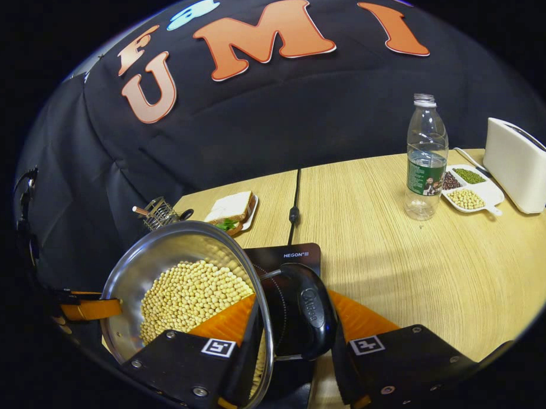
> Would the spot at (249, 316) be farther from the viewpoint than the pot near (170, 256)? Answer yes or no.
No
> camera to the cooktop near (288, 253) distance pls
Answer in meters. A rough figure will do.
Roughly 0.23 m
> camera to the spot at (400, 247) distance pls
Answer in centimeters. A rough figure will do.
Roughly 22 cm
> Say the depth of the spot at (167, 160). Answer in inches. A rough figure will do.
Roughly 24 in
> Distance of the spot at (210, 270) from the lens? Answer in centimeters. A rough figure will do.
Roughly 21 cm
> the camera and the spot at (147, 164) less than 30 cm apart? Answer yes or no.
No
